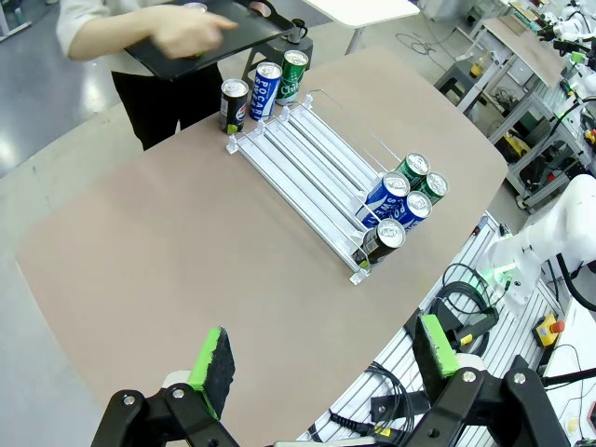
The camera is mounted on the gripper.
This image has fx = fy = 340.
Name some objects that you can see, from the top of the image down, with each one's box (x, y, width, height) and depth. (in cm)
1. white table: [457, 18, 134, 193], 148.5 cm
2. white table: [17, 48, 490, 398], 57.8 cm
3. green soda can: [276, 50, 33, 55], 65.4 cm
4. blue soda can: [250, 62, 32, 59], 61.9 cm
5. black soda can: [220, 79, 29, 56], 62.8 cm
6. white table: [489, 84, 105, 126], 158.7 cm
7. white wire can rack: [226, 90, 174, 195], 69.9 cm
8. green soda can: [395, 153, 34, 36], 58.8 cm
9. blue soda can: [356, 171, 54, 57], 55.4 cm
10. green soda can: [415, 172, 34, 33], 58.0 cm
11. blue soda can: [393, 191, 39, 42], 55.0 cm
12. white table: [316, 213, 246, 234], 82.2 cm
13. black soda can: [352, 218, 54, 50], 53.4 cm

